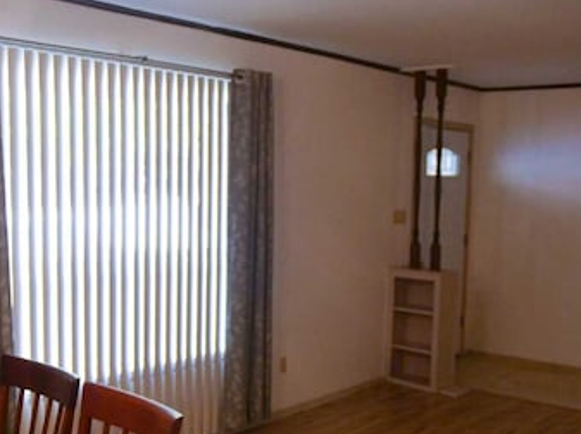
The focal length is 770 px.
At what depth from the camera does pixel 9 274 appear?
332 cm

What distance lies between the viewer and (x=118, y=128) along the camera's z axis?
3853mm

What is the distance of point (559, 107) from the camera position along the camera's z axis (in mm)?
6387

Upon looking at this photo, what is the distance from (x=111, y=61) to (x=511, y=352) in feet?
14.7

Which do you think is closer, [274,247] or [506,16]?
[506,16]

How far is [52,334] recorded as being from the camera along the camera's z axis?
360cm

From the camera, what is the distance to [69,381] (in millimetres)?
2220

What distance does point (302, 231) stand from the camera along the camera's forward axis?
16.6 ft

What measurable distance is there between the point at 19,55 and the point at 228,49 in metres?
1.33

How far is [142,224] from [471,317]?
389 cm

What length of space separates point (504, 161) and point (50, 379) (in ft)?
17.2

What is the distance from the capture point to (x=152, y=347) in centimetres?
405

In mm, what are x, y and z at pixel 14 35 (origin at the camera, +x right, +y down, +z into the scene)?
(-1203, -786, 3429)

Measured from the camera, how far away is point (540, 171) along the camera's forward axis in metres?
6.52

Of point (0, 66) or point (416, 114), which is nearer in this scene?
point (0, 66)

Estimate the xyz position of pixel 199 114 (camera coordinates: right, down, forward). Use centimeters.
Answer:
(-50, -56, 429)

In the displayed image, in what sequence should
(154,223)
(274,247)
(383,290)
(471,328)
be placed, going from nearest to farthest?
(154,223), (274,247), (383,290), (471,328)

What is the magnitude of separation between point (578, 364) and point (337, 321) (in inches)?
90.7

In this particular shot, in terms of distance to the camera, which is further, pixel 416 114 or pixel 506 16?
pixel 416 114

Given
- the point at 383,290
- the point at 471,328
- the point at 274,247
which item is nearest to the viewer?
the point at 274,247

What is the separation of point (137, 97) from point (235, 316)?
135 centimetres

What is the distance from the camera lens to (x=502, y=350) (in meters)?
6.75

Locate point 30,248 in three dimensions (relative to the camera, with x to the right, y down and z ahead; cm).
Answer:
(-119, 15, 350)
